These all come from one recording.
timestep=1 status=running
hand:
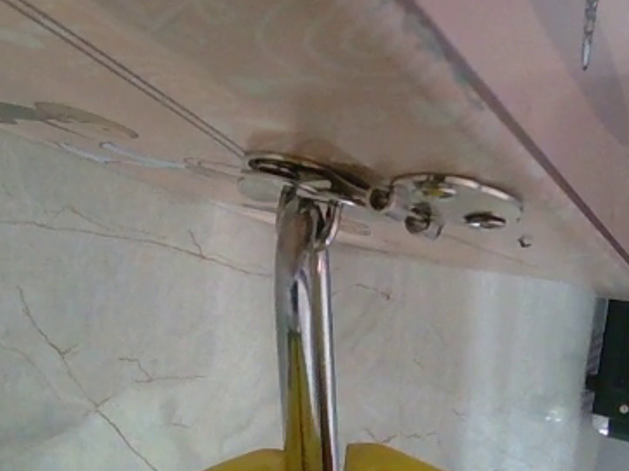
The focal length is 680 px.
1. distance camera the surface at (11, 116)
Looks like 10.0 centimeters.
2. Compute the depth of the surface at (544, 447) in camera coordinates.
I'd say 44.6 centimeters.
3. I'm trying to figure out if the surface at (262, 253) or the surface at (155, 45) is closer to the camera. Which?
It's the surface at (155, 45).
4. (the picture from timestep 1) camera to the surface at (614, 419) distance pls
Somewhere near 51.4 centimeters.
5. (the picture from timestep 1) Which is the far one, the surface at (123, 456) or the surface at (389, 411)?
Looks like the surface at (389, 411).
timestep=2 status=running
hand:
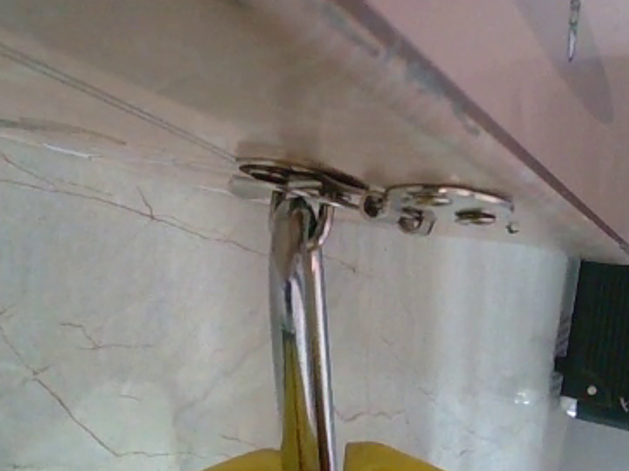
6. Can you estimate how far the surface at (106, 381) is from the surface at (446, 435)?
My estimate is 22.7 centimeters.
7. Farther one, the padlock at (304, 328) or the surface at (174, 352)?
It would be the surface at (174, 352).
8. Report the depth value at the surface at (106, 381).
Estimated at 13.8 centimeters.
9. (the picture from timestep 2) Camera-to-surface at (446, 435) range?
About 32.8 centimeters.
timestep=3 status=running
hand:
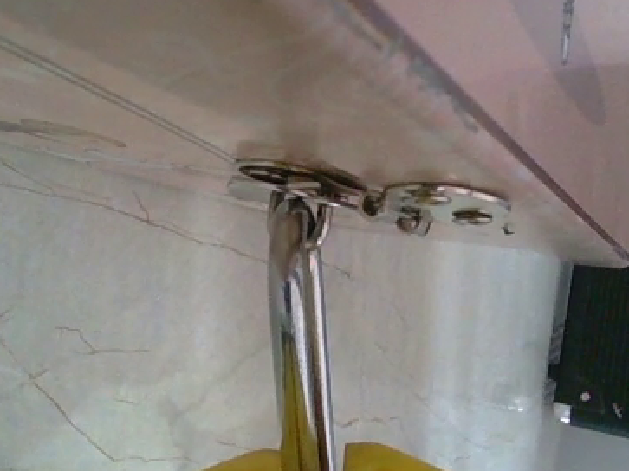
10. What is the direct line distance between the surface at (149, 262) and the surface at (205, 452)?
5.4 centimeters or so.
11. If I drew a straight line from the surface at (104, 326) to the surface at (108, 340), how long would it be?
Roughly 0.3 centimeters in a straight line.
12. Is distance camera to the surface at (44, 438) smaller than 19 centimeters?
yes
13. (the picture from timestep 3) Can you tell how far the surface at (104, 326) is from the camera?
Around 13.7 centimeters.
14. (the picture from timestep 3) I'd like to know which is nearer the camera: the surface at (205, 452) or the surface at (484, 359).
The surface at (205, 452) is nearer.
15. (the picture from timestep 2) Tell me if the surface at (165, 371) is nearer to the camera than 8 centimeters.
no
